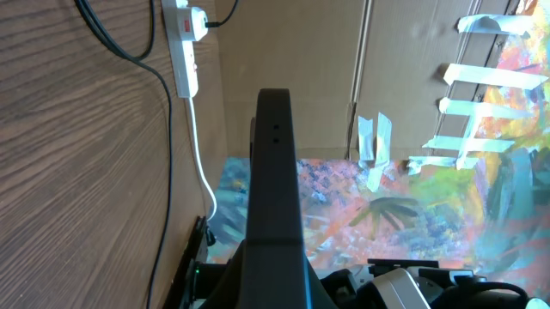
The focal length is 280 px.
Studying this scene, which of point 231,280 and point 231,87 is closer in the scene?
point 231,280

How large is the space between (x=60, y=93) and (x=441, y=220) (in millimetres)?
1367

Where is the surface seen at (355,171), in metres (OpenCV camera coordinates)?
(0.307, 0.063, 1.082)

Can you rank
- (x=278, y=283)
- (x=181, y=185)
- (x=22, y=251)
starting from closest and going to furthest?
(x=278, y=283)
(x=22, y=251)
(x=181, y=185)

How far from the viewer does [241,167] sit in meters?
1.08

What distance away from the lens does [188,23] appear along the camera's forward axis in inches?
17.06

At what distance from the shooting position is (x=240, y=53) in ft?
2.83

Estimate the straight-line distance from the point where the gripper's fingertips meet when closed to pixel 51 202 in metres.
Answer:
0.23

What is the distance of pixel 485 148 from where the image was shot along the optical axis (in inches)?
40.74

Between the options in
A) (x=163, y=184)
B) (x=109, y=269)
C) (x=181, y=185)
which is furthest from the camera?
(x=181, y=185)

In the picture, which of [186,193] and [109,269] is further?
[186,193]

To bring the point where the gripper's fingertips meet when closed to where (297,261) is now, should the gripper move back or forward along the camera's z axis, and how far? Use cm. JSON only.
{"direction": "back", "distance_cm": 2.7}

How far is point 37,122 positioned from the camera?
21.2 centimetres

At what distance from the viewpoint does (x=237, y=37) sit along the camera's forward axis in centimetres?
84.2

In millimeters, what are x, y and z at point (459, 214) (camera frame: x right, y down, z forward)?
(788, 254, 1190)

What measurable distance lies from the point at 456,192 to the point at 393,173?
0.983ft

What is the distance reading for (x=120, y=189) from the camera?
0.33m

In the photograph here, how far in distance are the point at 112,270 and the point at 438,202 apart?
121.1cm

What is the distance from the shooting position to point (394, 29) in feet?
2.73

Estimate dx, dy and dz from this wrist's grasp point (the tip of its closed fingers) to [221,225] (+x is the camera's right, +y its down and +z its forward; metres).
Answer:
(-0.236, 0.271, 1.113)

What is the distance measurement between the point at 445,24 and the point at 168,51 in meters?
0.81

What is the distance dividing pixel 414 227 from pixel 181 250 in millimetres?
1057

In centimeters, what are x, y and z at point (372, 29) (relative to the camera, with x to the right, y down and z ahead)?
(28.9, -37.7, 83.2)

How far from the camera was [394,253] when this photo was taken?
4.288 feet

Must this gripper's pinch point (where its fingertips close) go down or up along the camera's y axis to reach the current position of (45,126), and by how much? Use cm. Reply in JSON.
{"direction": "up", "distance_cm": 5.6}

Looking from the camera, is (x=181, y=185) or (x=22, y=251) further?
(x=181, y=185)

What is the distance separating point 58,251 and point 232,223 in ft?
3.27
